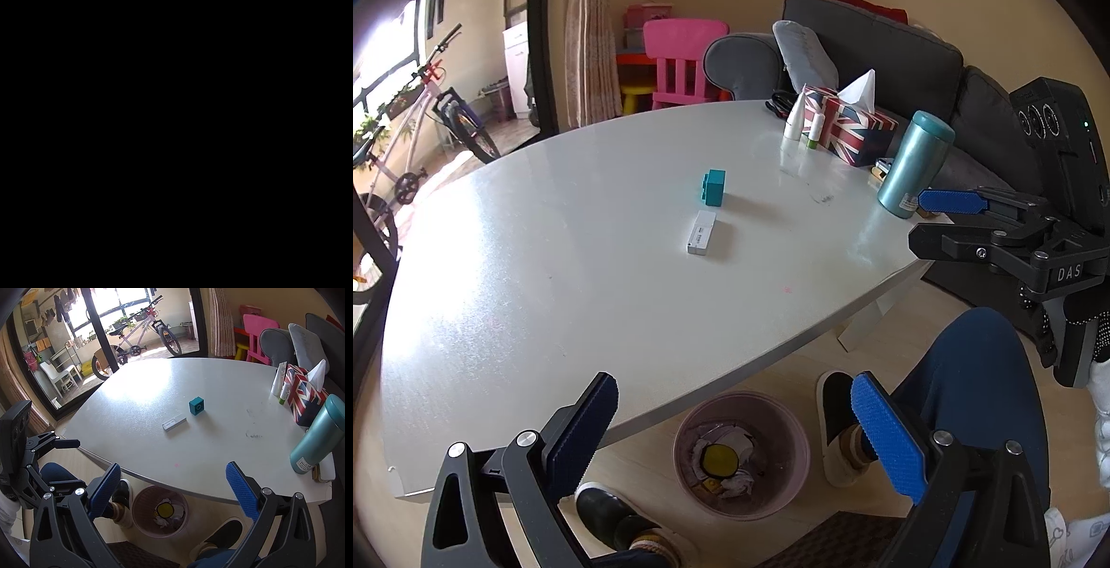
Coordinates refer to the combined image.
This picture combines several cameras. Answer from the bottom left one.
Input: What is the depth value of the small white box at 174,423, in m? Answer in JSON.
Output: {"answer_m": 0.299}
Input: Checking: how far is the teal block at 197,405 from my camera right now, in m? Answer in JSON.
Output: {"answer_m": 0.299}
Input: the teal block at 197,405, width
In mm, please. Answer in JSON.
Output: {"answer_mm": 40}
